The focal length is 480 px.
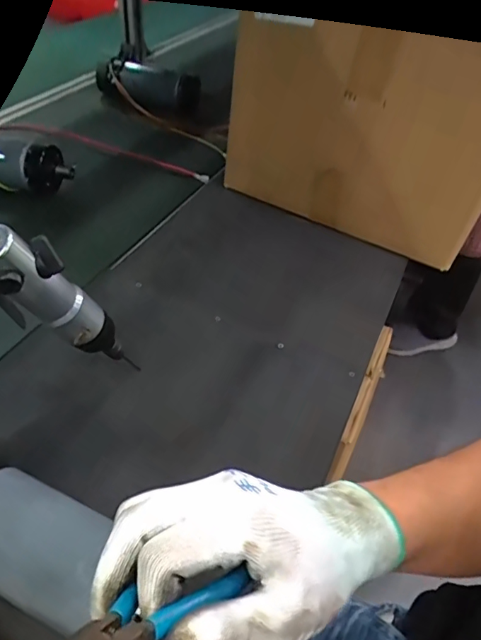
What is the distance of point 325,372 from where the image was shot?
538 mm

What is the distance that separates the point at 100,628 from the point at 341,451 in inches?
32.94

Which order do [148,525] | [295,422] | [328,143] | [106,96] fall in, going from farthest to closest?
[106,96] > [328,143] > [295,422] > [148,525]

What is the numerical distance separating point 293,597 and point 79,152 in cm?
78.0

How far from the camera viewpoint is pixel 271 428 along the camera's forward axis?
53.0cm

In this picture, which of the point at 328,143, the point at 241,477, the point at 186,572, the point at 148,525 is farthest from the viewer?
the point at 328,143

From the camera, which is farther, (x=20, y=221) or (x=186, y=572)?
(x=20, y=221)

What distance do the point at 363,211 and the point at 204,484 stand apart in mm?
562

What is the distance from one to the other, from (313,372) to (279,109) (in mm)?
383

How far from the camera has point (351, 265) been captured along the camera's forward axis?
0.792 meters

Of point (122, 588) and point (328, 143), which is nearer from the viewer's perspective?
point (122, 588)

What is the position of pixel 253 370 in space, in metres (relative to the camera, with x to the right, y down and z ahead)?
(0.015, 0.057, 0.551)

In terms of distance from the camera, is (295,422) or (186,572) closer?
(186,572)

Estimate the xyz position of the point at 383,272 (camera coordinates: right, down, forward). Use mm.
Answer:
(228, -76, 774)

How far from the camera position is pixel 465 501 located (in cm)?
33.6

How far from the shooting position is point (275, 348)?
22.30 inches

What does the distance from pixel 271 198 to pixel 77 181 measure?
322 millimetres

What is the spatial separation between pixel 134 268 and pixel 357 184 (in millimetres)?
316

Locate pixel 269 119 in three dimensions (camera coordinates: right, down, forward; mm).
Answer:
(43, -294, 708)

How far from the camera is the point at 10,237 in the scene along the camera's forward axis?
32.7 centimetres

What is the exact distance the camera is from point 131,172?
84.2 centimetres

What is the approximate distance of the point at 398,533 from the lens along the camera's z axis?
0.931 feet

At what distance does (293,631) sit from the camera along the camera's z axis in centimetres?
21.8
